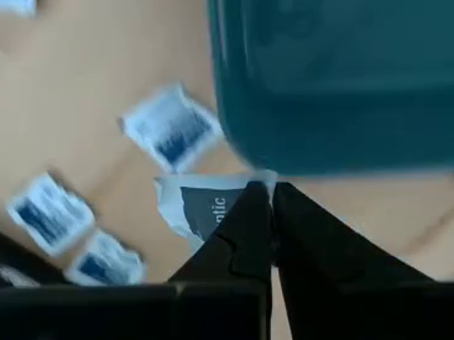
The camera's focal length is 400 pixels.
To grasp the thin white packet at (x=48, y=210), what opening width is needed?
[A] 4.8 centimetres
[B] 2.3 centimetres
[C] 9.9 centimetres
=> A
